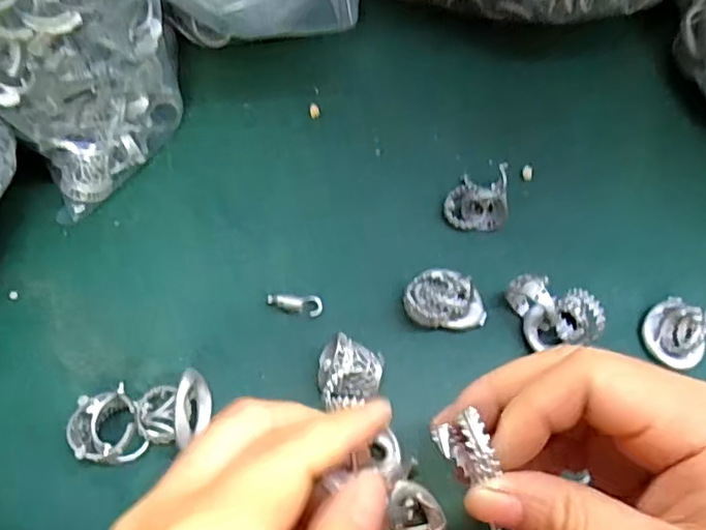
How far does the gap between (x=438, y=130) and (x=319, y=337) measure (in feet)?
0.47

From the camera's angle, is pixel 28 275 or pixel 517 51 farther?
pixel 517 51

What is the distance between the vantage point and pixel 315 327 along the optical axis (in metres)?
0.29

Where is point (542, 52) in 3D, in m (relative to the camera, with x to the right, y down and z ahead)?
(0.119, -0.134, 0.381)

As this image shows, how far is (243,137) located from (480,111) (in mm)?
139

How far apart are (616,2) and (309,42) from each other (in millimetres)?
178

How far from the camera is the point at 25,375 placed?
0.27 meters

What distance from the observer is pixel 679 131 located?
364mm

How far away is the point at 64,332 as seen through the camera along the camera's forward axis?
0.28 metres

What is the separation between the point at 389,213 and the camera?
31.8 cm

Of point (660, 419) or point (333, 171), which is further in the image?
point (333, 171)

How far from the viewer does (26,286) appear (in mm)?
288

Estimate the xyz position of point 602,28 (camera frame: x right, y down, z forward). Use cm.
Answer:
(16.2, -15.3, 39.2)

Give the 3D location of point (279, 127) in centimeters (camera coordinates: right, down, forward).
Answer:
(-4.1, -7.7, 34.0)

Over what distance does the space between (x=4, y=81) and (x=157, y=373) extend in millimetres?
139

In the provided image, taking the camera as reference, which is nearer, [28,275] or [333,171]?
[28,275]

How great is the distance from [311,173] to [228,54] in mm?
99

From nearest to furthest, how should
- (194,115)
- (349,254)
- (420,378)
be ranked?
1. (420,378)
2. (349,254)
3. (194,115)

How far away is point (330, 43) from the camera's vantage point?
37.3 cm

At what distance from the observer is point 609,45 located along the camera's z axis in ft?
1.27

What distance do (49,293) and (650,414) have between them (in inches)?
10.14

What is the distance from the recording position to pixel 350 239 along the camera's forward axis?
12.15 inches

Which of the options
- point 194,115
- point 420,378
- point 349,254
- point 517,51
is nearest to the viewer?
point 420,378
